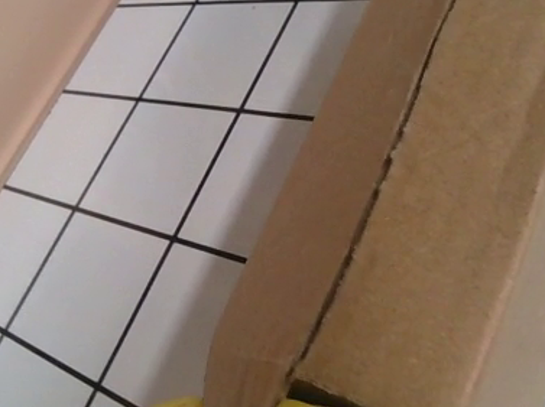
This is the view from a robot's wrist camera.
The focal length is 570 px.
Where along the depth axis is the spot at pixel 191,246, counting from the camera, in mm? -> About 349mm.
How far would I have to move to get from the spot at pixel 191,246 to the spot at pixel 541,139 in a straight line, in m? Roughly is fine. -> About 0.26m apart.
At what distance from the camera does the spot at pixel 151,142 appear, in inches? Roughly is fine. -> The camera is 16in from the spot at pixel 151,142.
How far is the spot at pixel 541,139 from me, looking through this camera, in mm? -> 118mm from the camera.
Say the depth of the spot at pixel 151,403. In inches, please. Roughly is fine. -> 12in.
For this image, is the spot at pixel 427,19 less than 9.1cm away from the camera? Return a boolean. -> False
